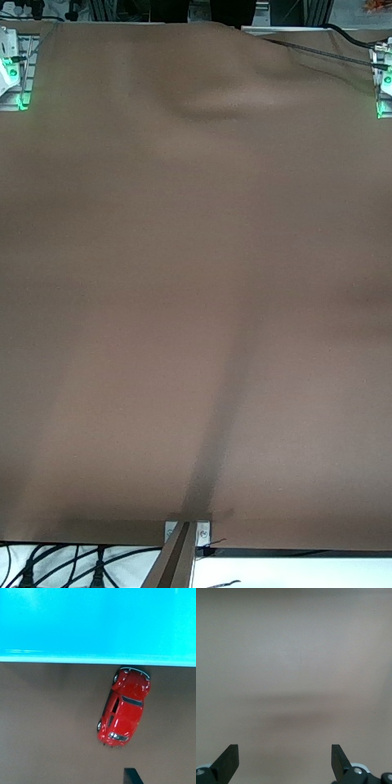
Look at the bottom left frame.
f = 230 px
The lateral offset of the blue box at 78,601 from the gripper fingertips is 1.7 cm right.
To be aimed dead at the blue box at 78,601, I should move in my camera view up.
